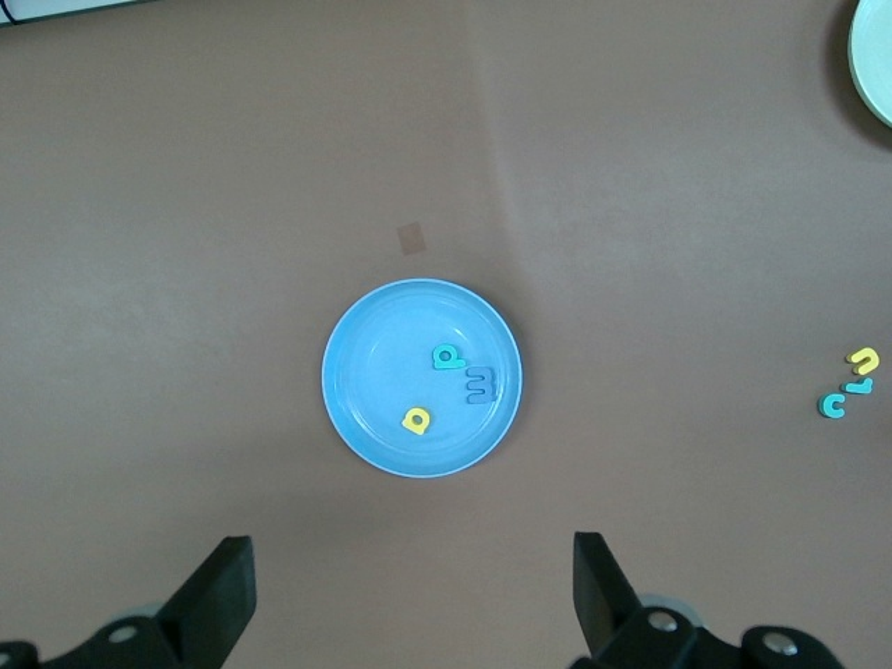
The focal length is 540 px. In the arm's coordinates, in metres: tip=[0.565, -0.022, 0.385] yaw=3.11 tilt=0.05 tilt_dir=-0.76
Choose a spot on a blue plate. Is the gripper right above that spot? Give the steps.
Blue plate: at (423, 372)
Going straight down, the gripper lands at: (455, 380)
Offset right in the image ≈ -0.033 m
Offset up in the image ≈ 0.009 m
Image right, in the arm's axes = (cos(yaw), sin(yaw)) = (cos(3.11), sin(3.11)) = (-1.000, 0.032)
Image up, in the arm's axes = (-sin(yaw), cos(yaw)) = (-0.032, -1.000)
Move = offset right * image right + offset up * image up = -0.033 * (-1.000, 0.032) + 0.009 * (-0.032, -1.000) = (0.033, -0.010) m
Goal = tip + move = (0.565, -0.022) + (0.033, -0.010) = (0.598, -0.032) m
Distance to move = sqrt(0.033^2 + (-0.010)^2) = 0.034 m
Lined up (within 0.02 m)? 0.034 >= 0.02, so no
